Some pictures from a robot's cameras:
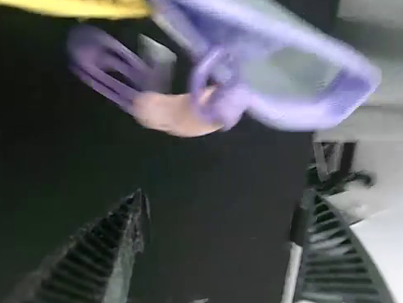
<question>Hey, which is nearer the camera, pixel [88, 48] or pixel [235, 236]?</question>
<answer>pixel [88, 48]</answer>
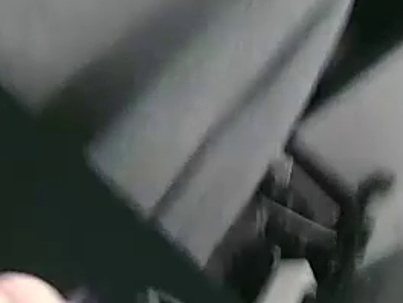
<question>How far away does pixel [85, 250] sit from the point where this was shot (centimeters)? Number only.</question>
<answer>46.8</answer>
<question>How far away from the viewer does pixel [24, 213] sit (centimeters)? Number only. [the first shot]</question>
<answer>29.5</answer>
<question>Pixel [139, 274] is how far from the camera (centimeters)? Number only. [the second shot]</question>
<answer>48.5</answer>
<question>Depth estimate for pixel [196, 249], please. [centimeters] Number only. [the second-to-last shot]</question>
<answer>43.6</answer>
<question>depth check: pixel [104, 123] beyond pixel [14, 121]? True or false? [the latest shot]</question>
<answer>True.</answer>
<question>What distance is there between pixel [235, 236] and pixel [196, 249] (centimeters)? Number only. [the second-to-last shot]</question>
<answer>6.3</answer>
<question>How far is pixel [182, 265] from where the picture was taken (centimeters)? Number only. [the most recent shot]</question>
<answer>51.6</answer>
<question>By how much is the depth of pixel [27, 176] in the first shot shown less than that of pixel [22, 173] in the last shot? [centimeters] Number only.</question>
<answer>18.3</answer>
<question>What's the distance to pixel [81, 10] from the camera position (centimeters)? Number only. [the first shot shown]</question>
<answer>10.7</answer>
